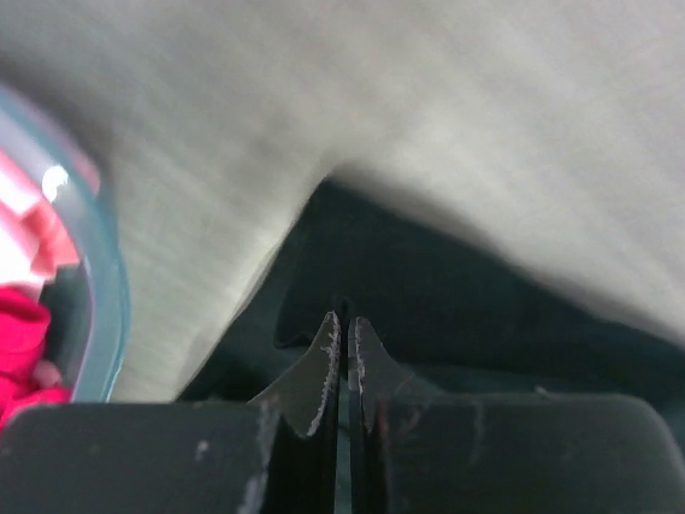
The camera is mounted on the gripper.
Q: Give me the depth of point x=222, y=152.
A: Looking through the camera, point x=222, y=152 is about 20.8 centimetres away.
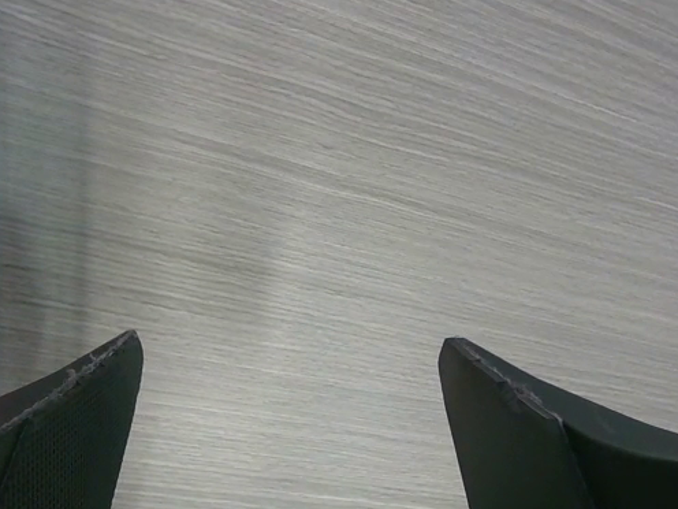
Q: Give me the depth of point x=600, y=496.
A: Looking through the camera, point x=600, y=496 is about 7.3 centimetres away.
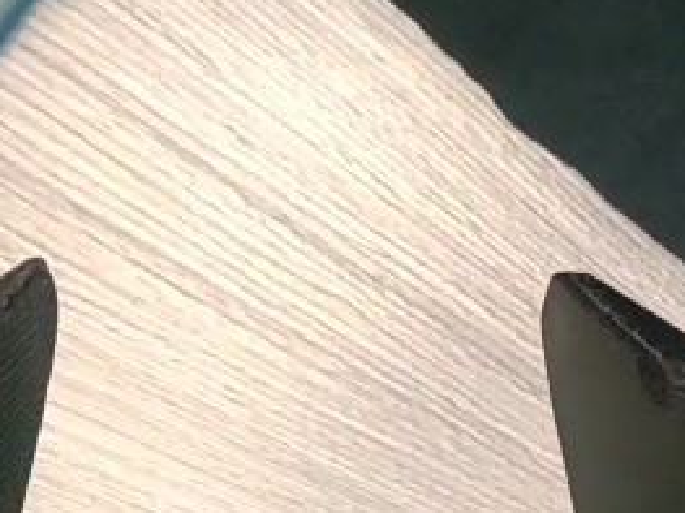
Q: Give me the depth of point x=522, y=199.
A: Looking through the camera, point x=522, y=199 is about 23.3 centimetres away.
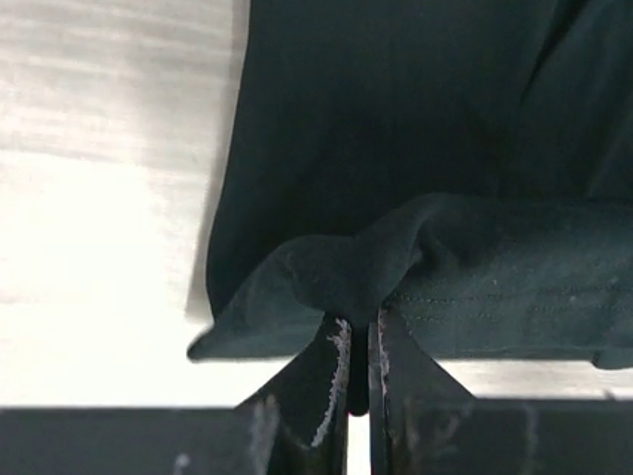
Q: Give me the depth of point x=416, y=265.
A: Looking through the camera, point x=416, y=265 is about 16.5 centimetres away.
